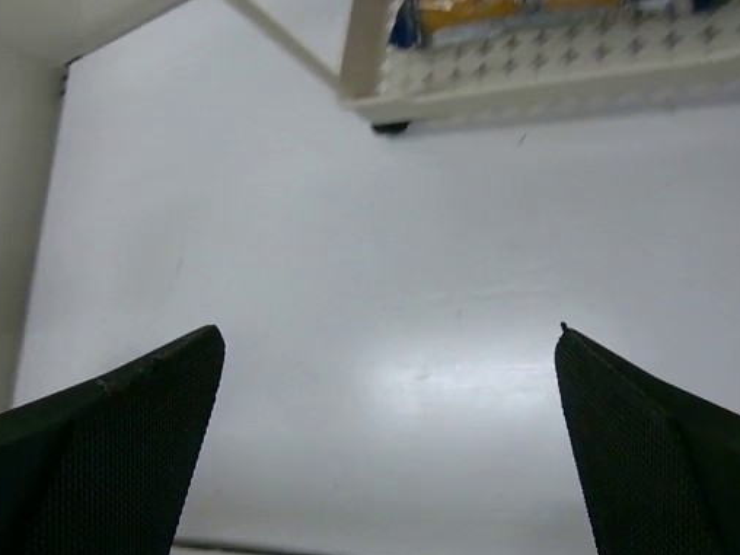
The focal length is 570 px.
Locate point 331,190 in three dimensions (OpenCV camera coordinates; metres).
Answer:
(-0.039, -0.090, 0.592)

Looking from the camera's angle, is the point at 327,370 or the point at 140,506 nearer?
the point at 140,506

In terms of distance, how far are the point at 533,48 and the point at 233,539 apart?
0.531 meters

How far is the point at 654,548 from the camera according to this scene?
8.6 cm

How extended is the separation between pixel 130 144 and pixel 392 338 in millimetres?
522

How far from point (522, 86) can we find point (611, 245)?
0.138 metres

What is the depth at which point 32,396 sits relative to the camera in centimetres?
81.5

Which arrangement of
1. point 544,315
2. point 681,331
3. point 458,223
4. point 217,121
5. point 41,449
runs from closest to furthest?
point 41,449 → point 681,331 → point 544,315 → point 458,223 → point 217,121

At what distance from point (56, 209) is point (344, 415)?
618 mm

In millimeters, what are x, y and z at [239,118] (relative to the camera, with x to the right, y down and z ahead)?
(-157, -192, 697)

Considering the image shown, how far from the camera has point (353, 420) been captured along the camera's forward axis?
52.2 cm

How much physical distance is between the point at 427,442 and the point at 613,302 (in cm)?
18.9

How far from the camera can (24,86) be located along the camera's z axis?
0.974 metres

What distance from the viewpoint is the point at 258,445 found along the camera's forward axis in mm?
577

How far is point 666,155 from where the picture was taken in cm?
41.4

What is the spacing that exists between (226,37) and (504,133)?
0.437 meters

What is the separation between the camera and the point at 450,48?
500mm

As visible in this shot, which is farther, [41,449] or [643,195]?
[643,195]

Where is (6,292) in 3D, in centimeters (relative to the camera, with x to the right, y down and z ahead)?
(-55.5, 2.2, 90.8)

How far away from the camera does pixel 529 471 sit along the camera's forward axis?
1.399 ft

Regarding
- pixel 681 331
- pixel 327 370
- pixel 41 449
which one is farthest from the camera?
pixel 327 370

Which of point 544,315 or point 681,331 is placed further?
point 544,315

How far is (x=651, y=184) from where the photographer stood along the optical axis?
16.36 inches
